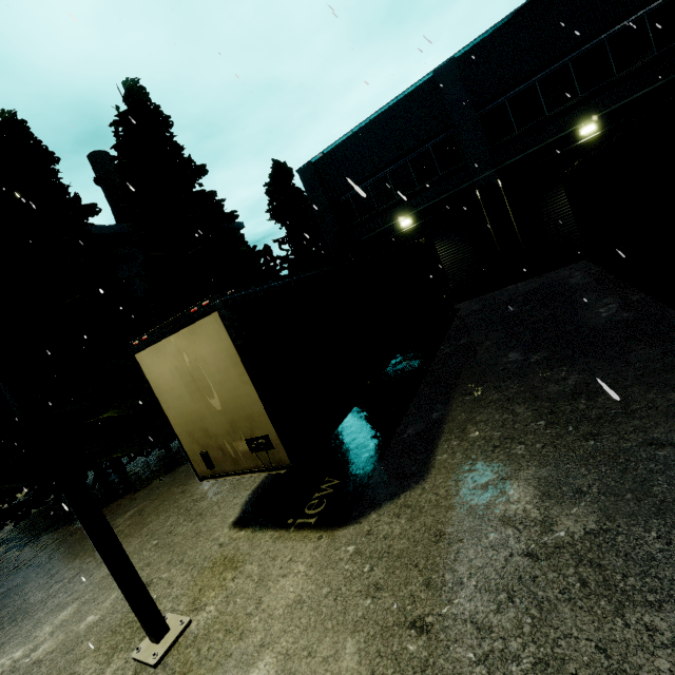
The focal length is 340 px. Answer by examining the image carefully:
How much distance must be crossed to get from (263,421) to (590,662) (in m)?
3.69

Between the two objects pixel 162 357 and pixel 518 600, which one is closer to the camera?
pixel 518 600

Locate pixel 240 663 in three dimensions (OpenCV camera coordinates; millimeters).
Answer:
(-979, 3311, 3424)

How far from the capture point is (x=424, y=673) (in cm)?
268

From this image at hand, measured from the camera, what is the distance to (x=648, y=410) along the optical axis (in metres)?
4.38

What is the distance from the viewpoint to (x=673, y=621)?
92.4 inches

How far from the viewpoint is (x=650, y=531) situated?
2973 millimetres

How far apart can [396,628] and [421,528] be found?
3.81 feet

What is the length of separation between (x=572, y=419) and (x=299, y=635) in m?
4.44

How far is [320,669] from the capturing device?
3047 mm

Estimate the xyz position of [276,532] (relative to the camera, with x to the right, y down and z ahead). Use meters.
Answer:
(-0.95, 3.05, 5.29)

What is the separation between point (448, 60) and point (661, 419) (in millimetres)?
16502

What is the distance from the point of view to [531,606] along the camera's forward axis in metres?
2.80

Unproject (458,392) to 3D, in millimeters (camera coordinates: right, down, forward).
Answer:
(2611, 1197, 7297)

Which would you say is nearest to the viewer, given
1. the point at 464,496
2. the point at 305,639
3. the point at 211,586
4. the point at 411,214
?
the point at 305,639

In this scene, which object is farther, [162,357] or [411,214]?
[411,214]

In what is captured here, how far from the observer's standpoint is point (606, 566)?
2848 millimetres

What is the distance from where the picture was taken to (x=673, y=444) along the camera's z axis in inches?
147

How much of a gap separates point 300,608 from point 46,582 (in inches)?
268

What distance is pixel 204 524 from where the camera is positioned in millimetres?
6520

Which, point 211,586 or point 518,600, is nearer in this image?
point 518,600

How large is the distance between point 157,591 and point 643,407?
24.4ft

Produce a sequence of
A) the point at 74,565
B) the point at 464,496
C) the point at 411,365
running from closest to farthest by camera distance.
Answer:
the point at 464,496 → the point at 74,565 → the point at 411,365
